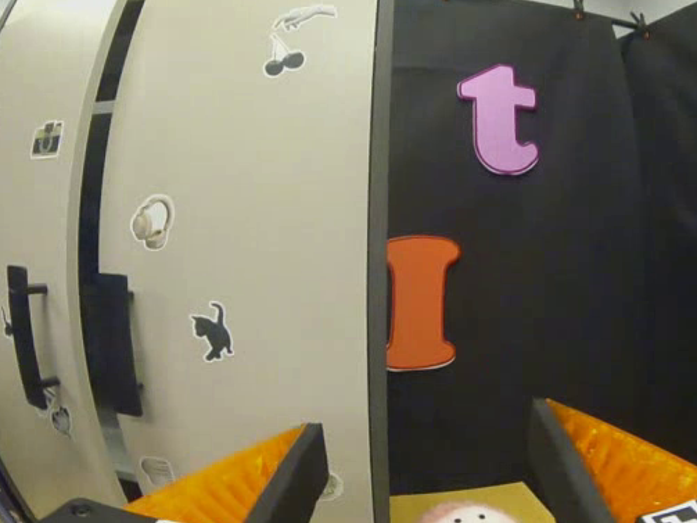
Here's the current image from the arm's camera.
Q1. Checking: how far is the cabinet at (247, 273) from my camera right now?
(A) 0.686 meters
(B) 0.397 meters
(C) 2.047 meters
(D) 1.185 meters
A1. B

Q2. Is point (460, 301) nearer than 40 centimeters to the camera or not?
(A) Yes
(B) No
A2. B

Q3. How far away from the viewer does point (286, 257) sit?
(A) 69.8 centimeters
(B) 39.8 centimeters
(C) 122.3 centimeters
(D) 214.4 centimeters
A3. B

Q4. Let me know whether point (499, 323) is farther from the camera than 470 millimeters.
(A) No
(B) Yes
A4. B

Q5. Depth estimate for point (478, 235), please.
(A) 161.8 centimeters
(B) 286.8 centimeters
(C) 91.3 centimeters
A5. C

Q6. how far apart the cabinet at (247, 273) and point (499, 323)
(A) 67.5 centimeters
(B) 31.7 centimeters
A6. A

